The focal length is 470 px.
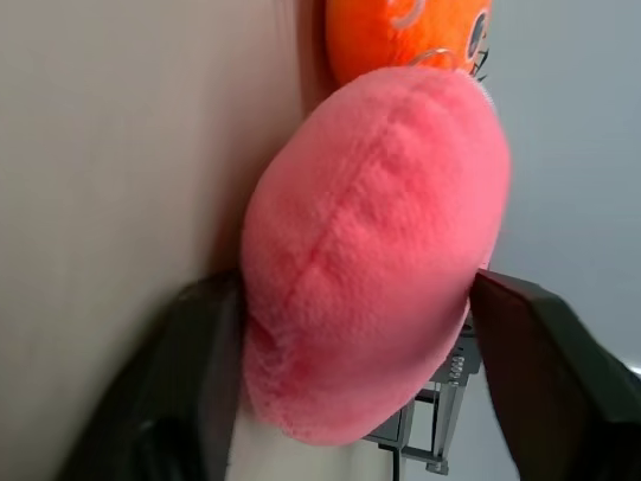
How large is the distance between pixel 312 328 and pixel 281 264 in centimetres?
1.2

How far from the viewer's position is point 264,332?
0.278 ft

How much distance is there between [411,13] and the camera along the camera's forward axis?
0.125 m

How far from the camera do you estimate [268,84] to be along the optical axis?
112 millimetres

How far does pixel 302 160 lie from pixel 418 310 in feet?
0.114

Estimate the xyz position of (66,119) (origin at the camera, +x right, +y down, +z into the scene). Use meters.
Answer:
(-0.034, -0.017, 0.062)

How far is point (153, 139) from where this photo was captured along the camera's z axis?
0.075 m

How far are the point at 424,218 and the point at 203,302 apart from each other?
1.56 inches

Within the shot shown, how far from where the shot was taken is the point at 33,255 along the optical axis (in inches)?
2.36

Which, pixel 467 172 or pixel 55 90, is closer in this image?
pixel 55 90

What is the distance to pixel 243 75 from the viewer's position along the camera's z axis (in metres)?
0.100

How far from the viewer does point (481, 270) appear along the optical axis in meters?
0.097

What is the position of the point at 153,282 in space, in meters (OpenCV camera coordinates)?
(-0.028, 0.007, 0.076)

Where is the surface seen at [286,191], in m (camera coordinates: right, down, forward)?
(-0.006, -0.009, 0.085)

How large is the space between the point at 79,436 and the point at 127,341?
0.049 feet

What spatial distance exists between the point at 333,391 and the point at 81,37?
0.239 ft

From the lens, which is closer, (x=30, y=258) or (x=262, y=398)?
(x=30, y=258)

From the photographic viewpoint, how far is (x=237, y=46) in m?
0.095

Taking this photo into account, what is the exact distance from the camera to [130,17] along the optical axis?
7.0 cm

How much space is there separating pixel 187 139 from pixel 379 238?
38 millimetres
